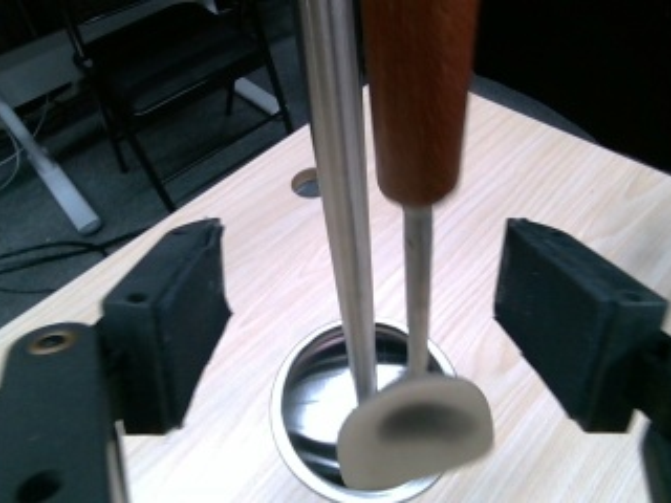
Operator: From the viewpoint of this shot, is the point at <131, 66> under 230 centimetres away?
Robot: yes
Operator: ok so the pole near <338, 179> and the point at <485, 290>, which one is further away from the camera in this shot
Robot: point at <485, 290>
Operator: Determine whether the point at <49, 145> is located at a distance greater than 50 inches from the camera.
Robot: yes
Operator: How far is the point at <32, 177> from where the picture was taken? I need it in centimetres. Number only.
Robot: 161.4
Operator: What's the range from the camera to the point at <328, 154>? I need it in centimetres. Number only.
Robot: 14.6
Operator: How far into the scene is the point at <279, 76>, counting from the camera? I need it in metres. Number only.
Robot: 1.836
